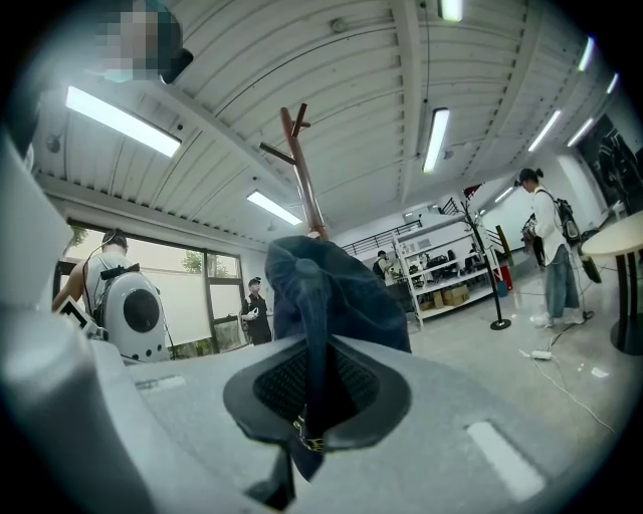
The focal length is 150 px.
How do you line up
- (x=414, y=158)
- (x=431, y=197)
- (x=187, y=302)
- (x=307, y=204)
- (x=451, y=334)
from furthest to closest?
(x=431, y=197) → (x=187, y=302) → (x=414, y=158) → (x=451, y=334) → (x=307, y=204)

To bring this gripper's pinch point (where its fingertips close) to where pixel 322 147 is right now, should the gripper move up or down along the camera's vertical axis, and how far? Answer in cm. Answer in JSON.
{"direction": "up", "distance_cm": 145.8}

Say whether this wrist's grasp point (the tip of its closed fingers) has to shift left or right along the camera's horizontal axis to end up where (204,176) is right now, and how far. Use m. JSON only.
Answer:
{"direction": "left", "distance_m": 1.522}

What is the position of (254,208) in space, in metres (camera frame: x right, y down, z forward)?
(-1.206, -0.862, 2.456)

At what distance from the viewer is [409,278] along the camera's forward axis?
259.2 centimetres

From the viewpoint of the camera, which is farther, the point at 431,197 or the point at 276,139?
the point at 431,197

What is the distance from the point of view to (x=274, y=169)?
1806 mm

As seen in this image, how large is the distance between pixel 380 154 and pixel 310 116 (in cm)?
120.6

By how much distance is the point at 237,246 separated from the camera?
3.227 metres

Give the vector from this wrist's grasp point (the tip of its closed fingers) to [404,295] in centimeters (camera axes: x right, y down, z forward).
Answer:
(139.6, 60.6, 229.0)

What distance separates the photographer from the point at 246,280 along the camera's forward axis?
3.252m

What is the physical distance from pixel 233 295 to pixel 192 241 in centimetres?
143.2

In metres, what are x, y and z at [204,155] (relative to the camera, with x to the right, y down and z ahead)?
(-1.348, -1.161, 1.260)

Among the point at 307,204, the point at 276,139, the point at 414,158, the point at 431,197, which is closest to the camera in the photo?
the point at 307,204

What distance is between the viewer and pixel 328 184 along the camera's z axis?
2413 mm

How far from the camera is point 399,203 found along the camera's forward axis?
336.1 cm

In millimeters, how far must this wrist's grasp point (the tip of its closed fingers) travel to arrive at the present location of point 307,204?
238

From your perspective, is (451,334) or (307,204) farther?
(451,334)

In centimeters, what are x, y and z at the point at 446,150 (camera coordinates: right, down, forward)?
(191.2, -167.4, 167.6)

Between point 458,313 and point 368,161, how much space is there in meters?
3.151

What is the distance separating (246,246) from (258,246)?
1.206 ft

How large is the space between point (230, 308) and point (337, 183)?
3.281 meters

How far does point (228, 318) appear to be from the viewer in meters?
2.766

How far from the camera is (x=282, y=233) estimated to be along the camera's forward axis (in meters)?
3.612

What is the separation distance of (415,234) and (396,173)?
130.2 cm

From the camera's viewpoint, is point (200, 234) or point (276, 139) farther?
point (200, 234)

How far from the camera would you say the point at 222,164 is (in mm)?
1470
